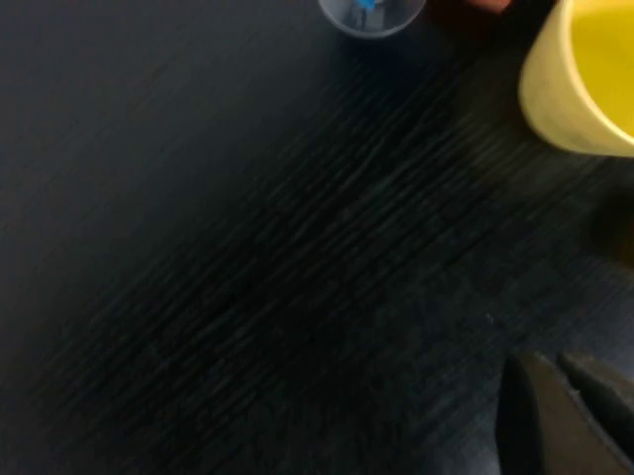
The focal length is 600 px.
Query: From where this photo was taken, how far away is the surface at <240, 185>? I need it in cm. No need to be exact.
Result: Around 28 cm.
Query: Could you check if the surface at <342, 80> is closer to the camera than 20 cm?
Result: no
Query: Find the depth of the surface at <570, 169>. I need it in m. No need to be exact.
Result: Maybe 0.27 m.
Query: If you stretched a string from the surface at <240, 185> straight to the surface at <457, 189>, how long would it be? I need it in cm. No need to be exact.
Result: ~10 cm
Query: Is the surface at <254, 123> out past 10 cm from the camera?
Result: yes
